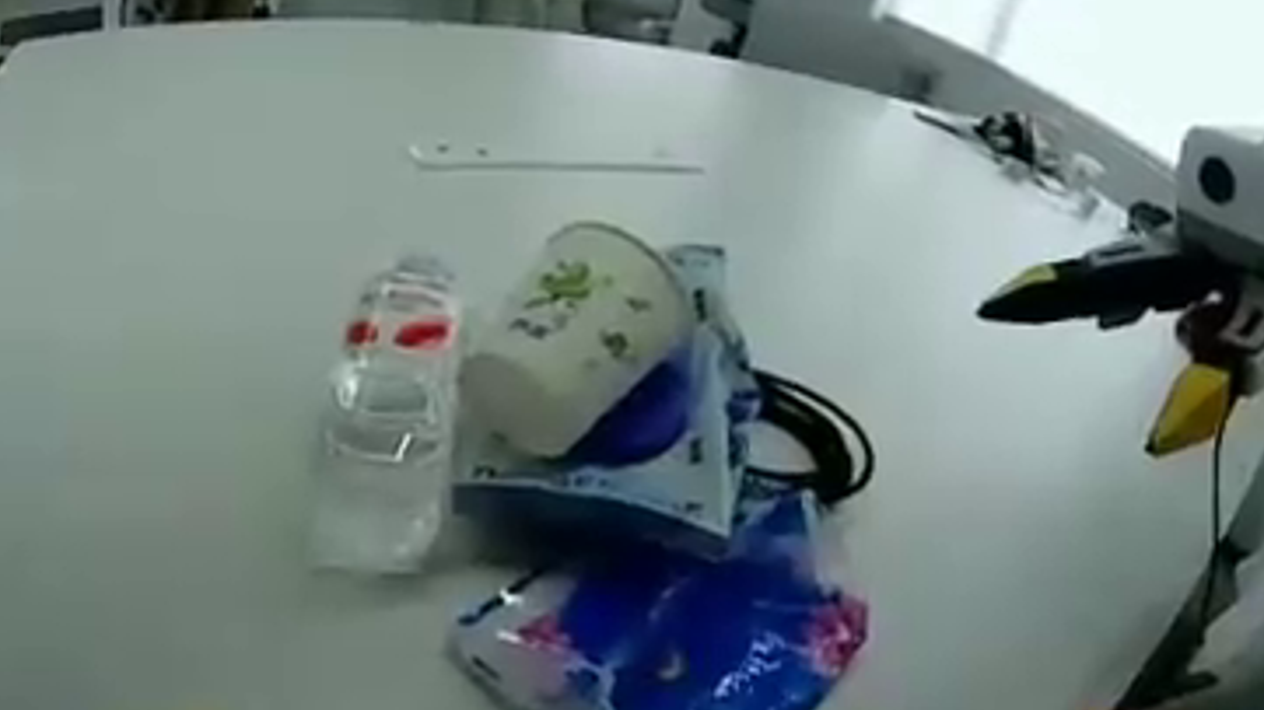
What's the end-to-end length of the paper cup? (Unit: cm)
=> 9.7
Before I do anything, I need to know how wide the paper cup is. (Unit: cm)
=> 5.9
